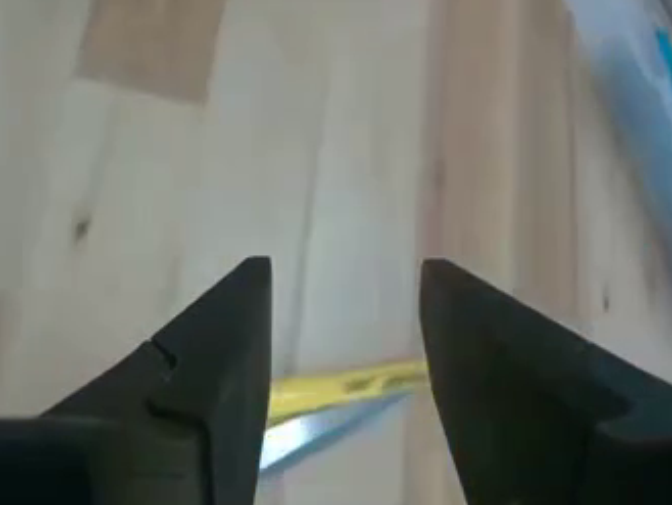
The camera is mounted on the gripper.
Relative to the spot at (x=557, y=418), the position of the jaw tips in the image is higher.
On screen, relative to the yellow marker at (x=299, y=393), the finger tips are higher.
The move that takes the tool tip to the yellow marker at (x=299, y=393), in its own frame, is 0.6 centimeters left, 8.9 centimeters down and 8.2 centimeters forward.
